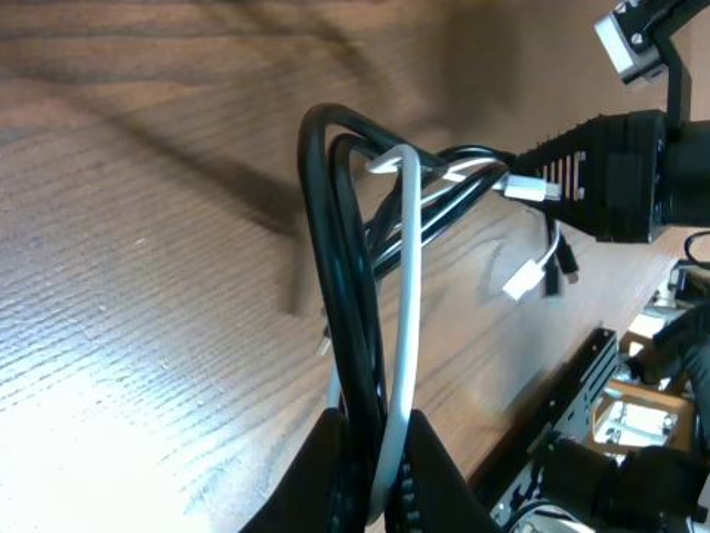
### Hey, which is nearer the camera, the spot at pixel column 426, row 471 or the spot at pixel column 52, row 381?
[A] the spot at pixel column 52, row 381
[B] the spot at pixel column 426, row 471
B

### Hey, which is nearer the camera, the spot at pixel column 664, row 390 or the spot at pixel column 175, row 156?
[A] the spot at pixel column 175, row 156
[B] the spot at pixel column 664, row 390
A

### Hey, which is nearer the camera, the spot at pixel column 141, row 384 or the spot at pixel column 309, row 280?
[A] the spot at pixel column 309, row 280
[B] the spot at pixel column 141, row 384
B

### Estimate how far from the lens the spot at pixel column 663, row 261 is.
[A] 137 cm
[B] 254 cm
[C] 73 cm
C

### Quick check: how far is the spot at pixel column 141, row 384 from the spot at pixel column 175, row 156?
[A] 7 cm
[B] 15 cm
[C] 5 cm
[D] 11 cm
D

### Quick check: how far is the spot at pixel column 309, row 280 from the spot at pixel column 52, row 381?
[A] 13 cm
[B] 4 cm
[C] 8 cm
A

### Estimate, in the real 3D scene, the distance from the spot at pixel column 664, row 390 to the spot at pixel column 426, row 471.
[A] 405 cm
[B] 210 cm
B

